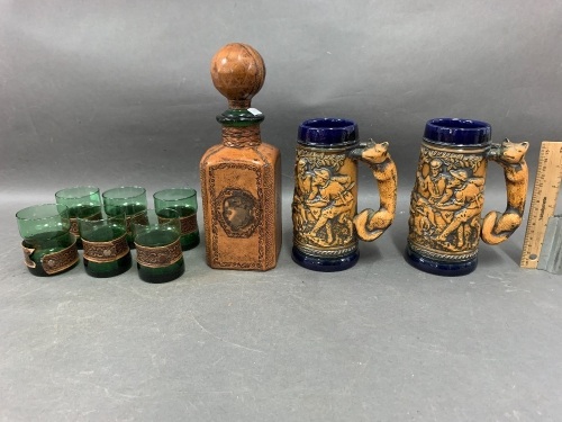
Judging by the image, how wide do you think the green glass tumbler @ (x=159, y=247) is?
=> About 5.3 centimetres.
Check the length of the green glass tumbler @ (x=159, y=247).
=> It measures roughly 8.7 centimetres.
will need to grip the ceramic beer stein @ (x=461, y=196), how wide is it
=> Roughly 12.8 centimetres.
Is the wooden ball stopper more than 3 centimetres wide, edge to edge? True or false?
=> True
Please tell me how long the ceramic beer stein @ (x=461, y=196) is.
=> I'd put the ceramic beer stein @ (x=461, y=196) at 18.4 centimetres.
